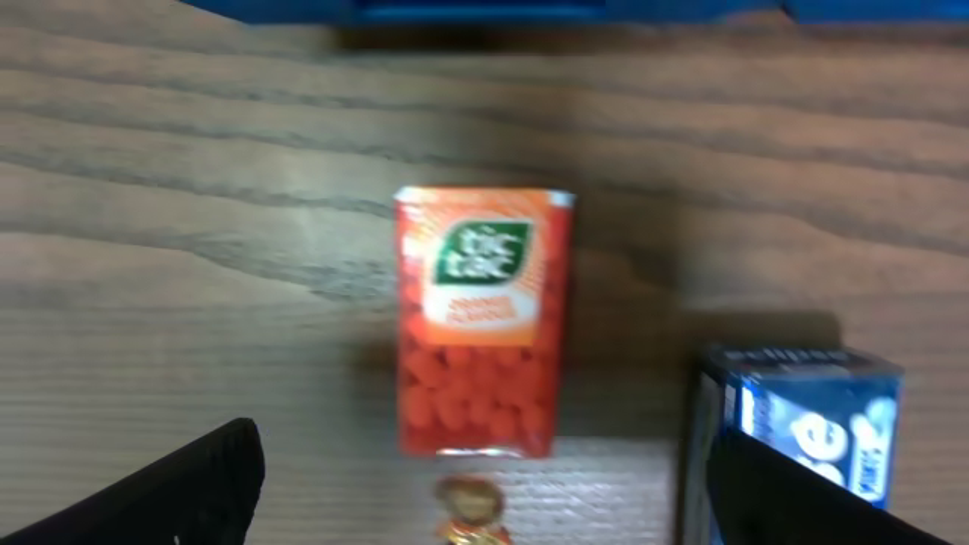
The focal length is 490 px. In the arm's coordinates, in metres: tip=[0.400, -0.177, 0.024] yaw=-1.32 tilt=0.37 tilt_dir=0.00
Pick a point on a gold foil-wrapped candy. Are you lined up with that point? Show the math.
Gold foil-wrapped candy: pixel (473, 507)
Spot straight below the gripper: (473, 415)
Gap right in the picture ≈ 0.000 m
Gap up in the picture ≈ -0.031 m
Picture right, in the arm's axes = (cos(yaw), sin(yaw)) = (cos(-1.32), sin(-1.32)) = (0.248, -0.969)
Picture up, in the arm's axes = (-sin(yaw), cos(yaw)) = (0.969, 0.248)
Move = gap right · picture right + gap up · picture up = 0.000 · (0.248, -0.969) + (-0.031) · (0.969, 0.248) = (-0.030, -0.008) m
Target = tip + move = (0.400, -0.177) + (-0.030, -0.008) = (0.370, -0.185) m
Distance to move = √((-0.030)² + (-0.008)²) = 0.031 m
Lined up (within 0.02 m)? 0.031 ≥ 0.02, so no
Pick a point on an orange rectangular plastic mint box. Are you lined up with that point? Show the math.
Orange rectangular plastic mint box: pixel (482, 320)
Spot straight below the gripper: (473, 415)
Gap right in the picture ≈ 0.001 m
Gap up in the picture ≈ 0.024 m
Picture right, in the arm's axes = (cos(yaw), sin(yaw)) = (cos(-1.32), sin(-1.32)) = (0.248, -0.969)
Picture up, in the arm's axes = (-sin(yaw), cos(yaw)) = (0.969, 0.248)
Move = gap right · picture right + gap up · picture up = 0.001 · (0.248, -0.969) + 0.024 · (0.969, 0.248) = (0.024, 0.005) m
Target = tip + move = (0.400, -0.177) + (0.024, 0.005) = (0.424, -0.172) m
Distance to move = √(0.024² + 0.005²) = 0.025 m
Lined up (within 0.02 m)? 0.025 ≥ 0.02, so no
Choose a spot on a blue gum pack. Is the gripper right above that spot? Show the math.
Blue gum pack: pixel (810, 424)
Spot straight below the gripper: (473, 415)
Gap right in the picture ≈ 0.072 m
Gap up in the picture ≈ 0.003 m
Picture right, in the arm's axes = (cos(yaw), sin(yaw)) = (cos(-1.32), sin(-1.32)) = (0.248, -0.969)
Picture up, in the arm's axes = (-sin(yaw), cos(yaw)) = (0.969, 0.248)
Move = gap right · picture right + gap up · picture up = 0.072 · (0.248, -0.969) + 0.003 · (0.969, 0.248) = (0.021, -0.069) m
Target = tip + move = (0.400, -0.177) + (0.021, -0.069) = (0.421, -0.246) m
Distance to move = √(0.021² + (-0.069)²) = 0.072 m
Lined up (within 0.02 m)? 0.072 ≥ 0.02, so no
